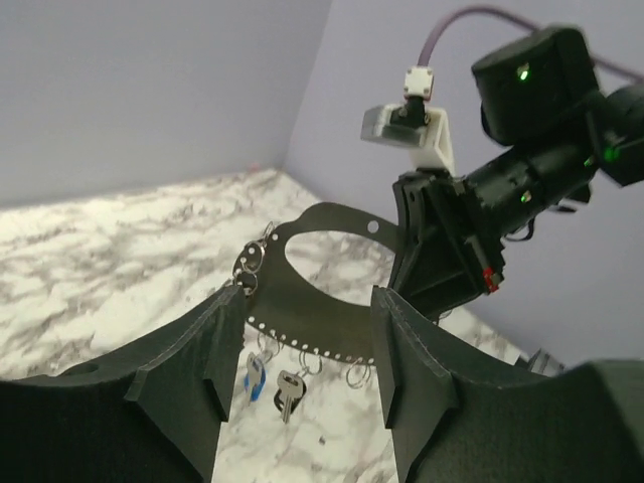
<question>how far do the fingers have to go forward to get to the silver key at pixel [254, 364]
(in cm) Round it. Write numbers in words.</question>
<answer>fourteen centimetres</answer>
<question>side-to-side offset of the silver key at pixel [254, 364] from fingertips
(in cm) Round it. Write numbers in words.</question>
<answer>left: nine centimetres</answer>
